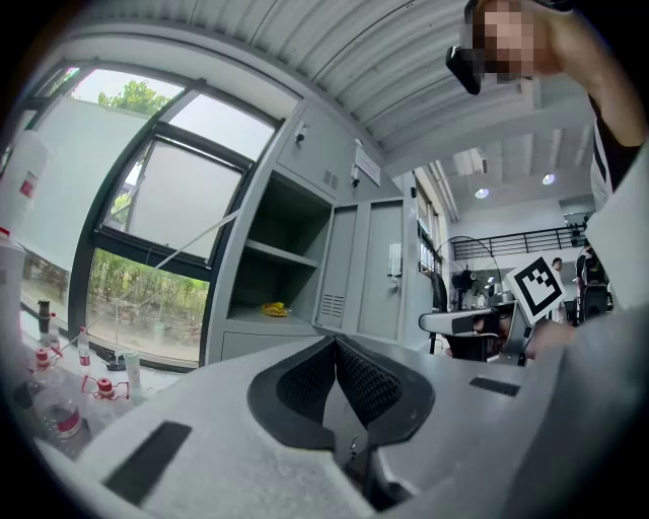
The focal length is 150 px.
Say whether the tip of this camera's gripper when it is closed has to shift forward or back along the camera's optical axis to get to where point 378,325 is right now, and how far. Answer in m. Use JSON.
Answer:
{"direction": "forward", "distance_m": 0.250}

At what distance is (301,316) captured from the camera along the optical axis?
0.536 metres

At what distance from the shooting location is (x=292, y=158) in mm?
440

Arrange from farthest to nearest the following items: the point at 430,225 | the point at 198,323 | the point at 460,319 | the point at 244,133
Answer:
the point at 430,225
the point at 244,133
the point at 198,323
the point at 460,319

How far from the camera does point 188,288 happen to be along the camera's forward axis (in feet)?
2.466

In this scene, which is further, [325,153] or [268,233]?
[268,233]

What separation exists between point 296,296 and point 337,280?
0.225 meters

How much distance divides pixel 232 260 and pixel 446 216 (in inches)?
285.94

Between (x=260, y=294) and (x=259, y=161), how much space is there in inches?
39.63

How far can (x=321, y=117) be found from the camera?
0.545 meters

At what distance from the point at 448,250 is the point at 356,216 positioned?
19.520ft

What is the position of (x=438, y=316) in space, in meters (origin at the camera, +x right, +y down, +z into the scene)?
(0.127, 0.066, 0.148)

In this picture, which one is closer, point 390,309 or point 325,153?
point 390,309

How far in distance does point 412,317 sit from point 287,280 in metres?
0.750

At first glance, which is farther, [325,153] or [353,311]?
[325,153]

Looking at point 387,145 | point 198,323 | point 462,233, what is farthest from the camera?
point 462,233

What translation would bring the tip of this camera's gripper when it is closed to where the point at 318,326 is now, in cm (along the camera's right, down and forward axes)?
(-3.5, 14.6, 31.7)

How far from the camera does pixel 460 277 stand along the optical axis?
1.104 meters

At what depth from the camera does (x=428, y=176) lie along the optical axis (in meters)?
3.845

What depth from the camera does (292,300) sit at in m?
0.616

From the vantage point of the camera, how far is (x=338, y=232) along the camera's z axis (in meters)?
0.513

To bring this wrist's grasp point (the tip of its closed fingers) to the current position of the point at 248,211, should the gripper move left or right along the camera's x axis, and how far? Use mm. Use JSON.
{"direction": "left", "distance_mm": 206}

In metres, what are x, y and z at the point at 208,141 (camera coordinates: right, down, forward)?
(-0.870, -0.860, 0.775)

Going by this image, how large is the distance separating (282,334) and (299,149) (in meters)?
0.587

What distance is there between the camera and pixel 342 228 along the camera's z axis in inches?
20.08

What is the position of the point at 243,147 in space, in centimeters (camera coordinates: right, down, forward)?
(-69.2, -92.1, 99.9)

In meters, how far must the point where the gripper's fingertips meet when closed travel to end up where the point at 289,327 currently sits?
0.332
